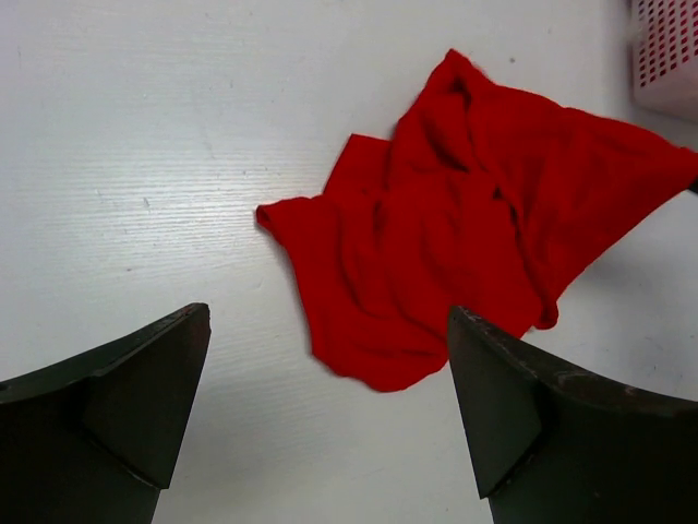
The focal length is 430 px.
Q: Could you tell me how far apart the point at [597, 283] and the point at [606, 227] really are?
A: Approx. 15.0 cm.
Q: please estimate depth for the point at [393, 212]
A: Approx. 35.1 cm.
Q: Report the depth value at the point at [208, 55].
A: Approx. 34.5 cm.
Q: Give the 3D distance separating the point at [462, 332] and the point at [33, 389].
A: Approx. 10.7 cm.
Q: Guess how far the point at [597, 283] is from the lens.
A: Approx. 49.4 cm.
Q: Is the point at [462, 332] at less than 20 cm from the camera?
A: Yes.
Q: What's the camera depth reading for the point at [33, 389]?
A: Approx. 7.5 cm.
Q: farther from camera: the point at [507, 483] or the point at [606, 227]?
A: The point at [606, 227].
